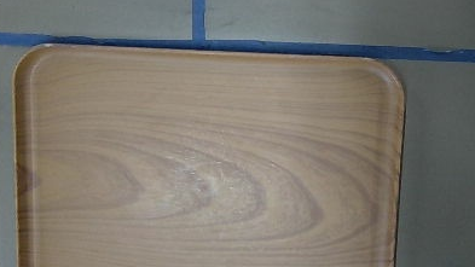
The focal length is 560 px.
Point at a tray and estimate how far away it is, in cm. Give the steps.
Position in the image: (225, 176)
Edges: (17, 178), (396, 196)
Apparent span = √((396 - 17)² + (196 - 178)²) = 379 px
True span ≈ 31.4 cm
Depth = focal length · true span / apparent span = 560 · 31.4 / 379 = 46.4 cm
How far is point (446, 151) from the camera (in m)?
0.447
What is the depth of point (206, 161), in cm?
45.8
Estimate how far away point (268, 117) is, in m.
0.451
